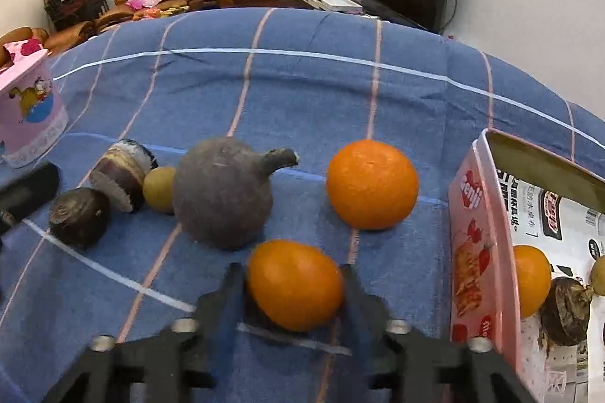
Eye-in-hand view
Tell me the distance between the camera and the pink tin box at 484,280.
9.1 centimeters

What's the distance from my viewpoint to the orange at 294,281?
9.7 centimeters

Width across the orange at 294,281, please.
3.6 centimeters

